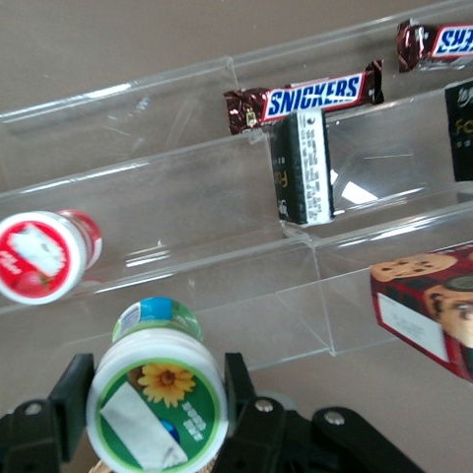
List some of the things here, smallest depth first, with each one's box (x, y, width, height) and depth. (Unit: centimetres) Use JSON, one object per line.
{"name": "small black box", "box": [270, 109, 64, 116], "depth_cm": 24.5}
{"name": "snickers bar", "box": [224, 60, 159, 74], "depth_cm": 34.0}

